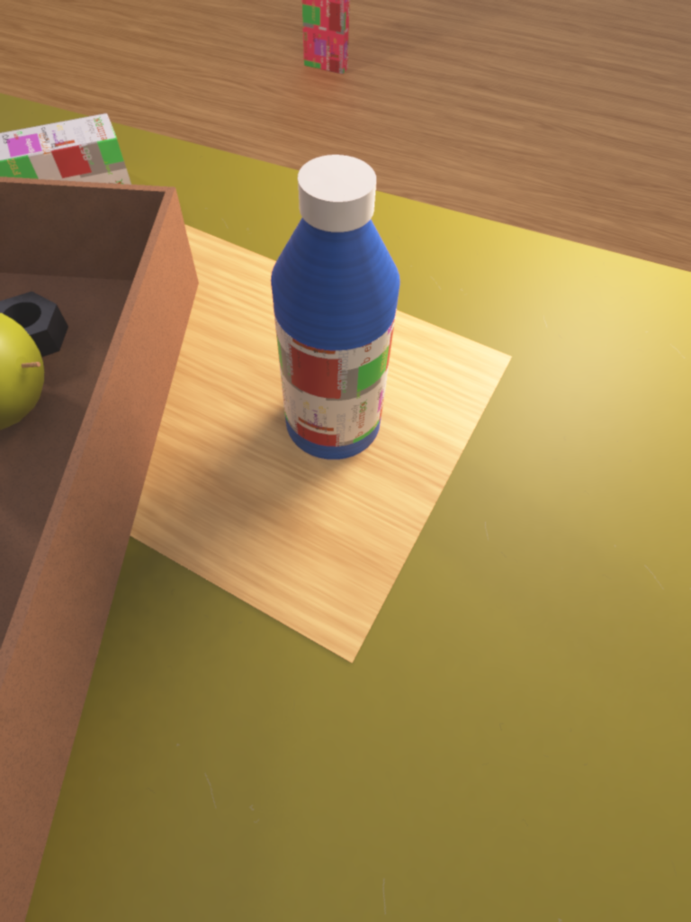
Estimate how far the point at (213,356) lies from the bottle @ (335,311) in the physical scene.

Best guess: 0.161m.

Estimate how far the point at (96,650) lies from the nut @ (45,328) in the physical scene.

Best guess: 0.204m.

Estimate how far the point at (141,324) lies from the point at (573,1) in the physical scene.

Best guess: 3.533m.

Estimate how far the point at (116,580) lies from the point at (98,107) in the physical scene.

Best guess: 2.494m.

